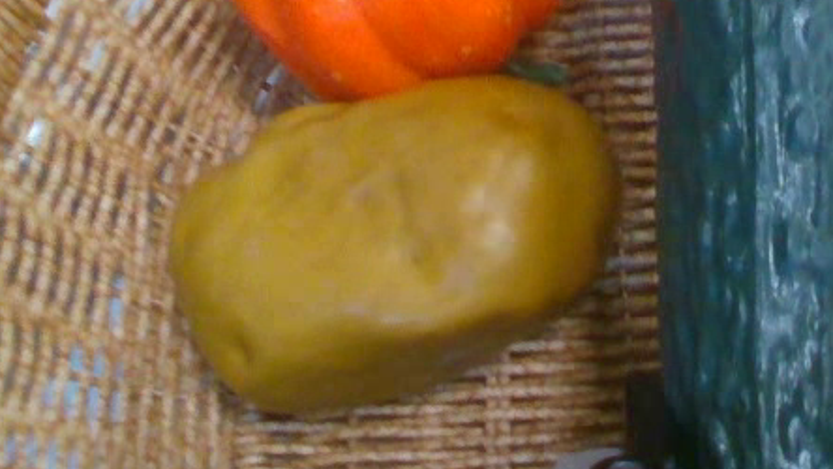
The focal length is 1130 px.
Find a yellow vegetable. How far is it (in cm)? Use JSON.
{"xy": [387, 241], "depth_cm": 21.1}
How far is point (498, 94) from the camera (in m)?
0.225
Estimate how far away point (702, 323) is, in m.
0.151
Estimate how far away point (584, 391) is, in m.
0.244
